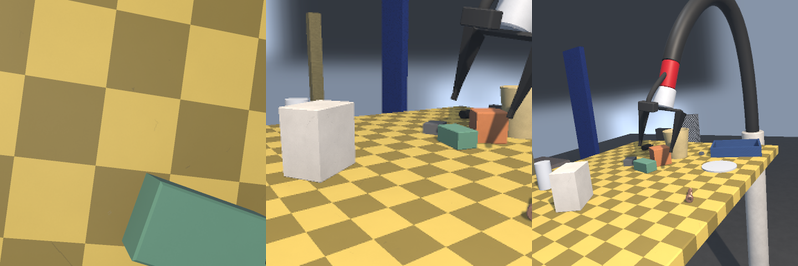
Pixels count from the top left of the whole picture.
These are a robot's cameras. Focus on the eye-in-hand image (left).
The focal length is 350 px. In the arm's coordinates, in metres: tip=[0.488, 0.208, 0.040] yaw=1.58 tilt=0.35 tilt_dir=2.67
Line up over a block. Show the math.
Block: pixel (194, 229)
Where the gripper would land: (98, 204)
Error right in the picture ≈ 0.041 m
Error up in the picture ≈ -0.006 m
Picture right, in the arm's axes = (cos(yaw), sin(yaw)) = (cos(1.58), sin(1.58)) = (-0.009, 1.000)
Picture up, in the arm's axes = (-sin(yaw), cos(yaw)) = (-1.000, -0.009)
Move = error right × picture right + error up × picture up = 0.041 × (-0.009, 1.000) + (-0.006) × (-1.000, -0.009) = (0.006, 0.041) m
Target = tip + move = (0.488, 0.208) + (0.006, 0.041) = (0.494, 0.249) m
Length of the move = √(0.006² + 0.041²) = 0.041 m
Lined up already (within 0.02 m)? 0.041 ≥ 0.02, so no
